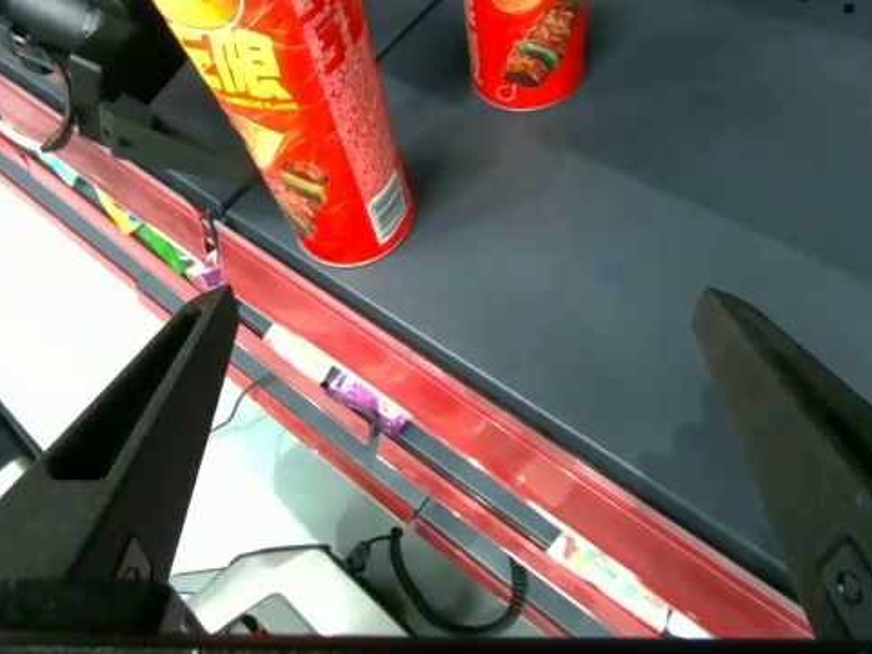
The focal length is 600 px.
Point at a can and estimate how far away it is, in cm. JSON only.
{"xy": [280, 53], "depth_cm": 19.9}
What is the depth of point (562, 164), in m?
0.329
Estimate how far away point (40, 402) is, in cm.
138.6
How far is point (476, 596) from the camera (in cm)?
107.1
